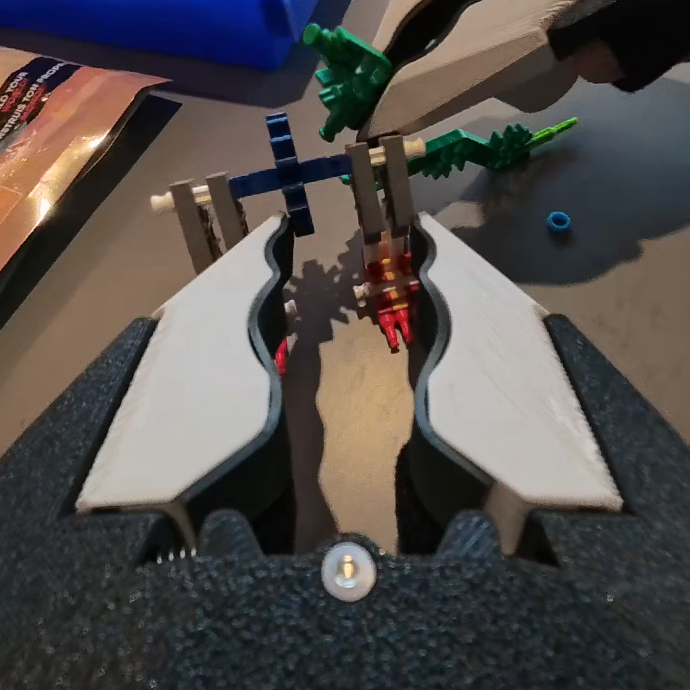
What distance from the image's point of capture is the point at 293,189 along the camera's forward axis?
0.138 m

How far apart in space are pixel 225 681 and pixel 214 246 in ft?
0.397

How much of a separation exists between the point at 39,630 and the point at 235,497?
2.5 cm

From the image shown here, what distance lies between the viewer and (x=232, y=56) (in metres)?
0.246

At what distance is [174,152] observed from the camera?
0.773 feet

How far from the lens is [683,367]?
0.599 ft

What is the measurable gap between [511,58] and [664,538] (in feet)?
0.375

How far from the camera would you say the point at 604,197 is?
0.209 m

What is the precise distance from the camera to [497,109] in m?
0.230

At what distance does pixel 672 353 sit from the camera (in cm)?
18.5

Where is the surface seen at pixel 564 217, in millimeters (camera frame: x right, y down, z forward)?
(99, -59, 204)

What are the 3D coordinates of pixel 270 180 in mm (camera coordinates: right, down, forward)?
(-22, -51, 137)

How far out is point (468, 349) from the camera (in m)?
0.086

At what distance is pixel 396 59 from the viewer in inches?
5.44

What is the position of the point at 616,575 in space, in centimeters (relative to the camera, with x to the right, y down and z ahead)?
(3.1, 2.6, 5.9)
